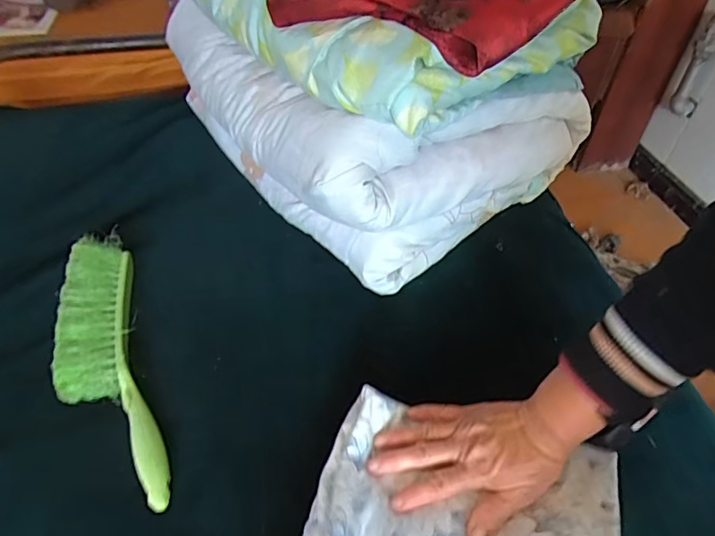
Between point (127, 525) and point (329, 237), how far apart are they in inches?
14.03

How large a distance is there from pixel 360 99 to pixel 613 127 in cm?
125.8

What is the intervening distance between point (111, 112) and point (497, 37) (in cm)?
69.2

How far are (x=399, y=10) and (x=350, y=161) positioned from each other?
149 mm

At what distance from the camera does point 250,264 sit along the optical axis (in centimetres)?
62.6

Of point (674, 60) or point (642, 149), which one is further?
point (642, 149)

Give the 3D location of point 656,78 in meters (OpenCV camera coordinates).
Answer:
(0.829, -0.524, 1.408)

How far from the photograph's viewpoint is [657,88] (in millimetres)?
1429

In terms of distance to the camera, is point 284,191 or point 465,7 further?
point 284,191

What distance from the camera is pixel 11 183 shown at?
0.721 metres

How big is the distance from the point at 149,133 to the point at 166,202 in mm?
180

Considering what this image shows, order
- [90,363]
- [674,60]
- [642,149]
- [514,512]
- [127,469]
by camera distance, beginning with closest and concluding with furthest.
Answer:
[514,512] < [127,469] < [90,363] < [674,60] < [642,149]

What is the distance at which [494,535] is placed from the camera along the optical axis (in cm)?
39.3

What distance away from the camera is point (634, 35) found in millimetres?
1260

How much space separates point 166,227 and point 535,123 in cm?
48.4

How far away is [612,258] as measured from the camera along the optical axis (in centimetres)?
128.3

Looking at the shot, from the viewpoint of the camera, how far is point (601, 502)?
0.400 meters

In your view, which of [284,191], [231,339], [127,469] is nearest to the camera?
[127,469]

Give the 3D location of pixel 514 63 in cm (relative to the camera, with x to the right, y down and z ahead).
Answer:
(16.0, -20.8, 51.7)

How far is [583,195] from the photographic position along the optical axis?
1.453 metres

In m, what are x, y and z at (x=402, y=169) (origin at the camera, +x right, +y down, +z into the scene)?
(0.047, -0.105, 0.539)

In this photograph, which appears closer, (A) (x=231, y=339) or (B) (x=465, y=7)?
(B) (x=465, y=7)

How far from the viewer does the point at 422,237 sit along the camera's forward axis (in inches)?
23.16
